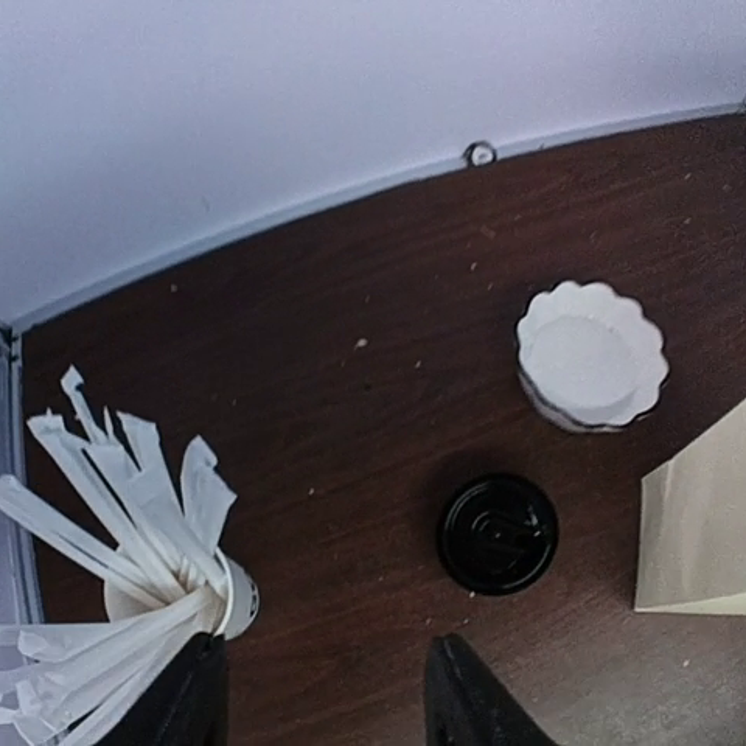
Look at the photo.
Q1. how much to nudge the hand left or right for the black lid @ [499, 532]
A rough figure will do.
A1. Right 13 cm.

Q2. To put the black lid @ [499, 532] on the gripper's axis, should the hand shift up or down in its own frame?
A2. Down.

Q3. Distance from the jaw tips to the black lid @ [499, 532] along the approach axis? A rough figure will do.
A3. Roughly 22 cm.

